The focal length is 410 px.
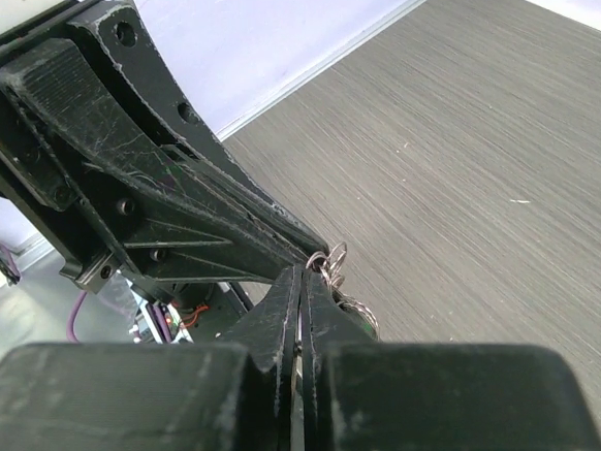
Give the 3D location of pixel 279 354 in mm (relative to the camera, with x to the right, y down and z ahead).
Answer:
(-4, 23, 73)

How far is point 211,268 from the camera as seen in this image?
0.180 metres

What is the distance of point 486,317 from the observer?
474 mm

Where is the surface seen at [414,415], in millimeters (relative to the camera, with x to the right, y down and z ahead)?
(9, 14, 30)

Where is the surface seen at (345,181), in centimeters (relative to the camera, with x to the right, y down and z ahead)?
(6.9, -6.8, 62.2)

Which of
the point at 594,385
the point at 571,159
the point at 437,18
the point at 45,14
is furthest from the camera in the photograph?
the point at 437,18

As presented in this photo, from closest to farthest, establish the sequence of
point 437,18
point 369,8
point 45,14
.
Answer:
point 45,14 < point 437,18 < point 369,8

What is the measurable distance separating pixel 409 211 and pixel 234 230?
454mm

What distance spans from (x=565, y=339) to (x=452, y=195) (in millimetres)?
225

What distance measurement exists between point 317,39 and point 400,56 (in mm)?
174

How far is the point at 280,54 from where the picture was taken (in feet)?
2.537

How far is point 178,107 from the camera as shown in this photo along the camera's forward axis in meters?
0.154

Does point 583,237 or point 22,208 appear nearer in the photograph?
point 22,208

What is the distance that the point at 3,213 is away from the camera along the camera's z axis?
671 millimetres

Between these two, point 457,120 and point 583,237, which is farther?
point 457,120

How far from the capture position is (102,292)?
632 millimetres

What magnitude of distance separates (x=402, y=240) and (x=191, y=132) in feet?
1.441

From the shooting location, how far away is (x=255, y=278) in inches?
6.80

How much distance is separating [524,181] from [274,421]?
587 mm

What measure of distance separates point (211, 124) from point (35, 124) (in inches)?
27.19

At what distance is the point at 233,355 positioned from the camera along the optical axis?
3.8cm

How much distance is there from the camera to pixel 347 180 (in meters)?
0.622
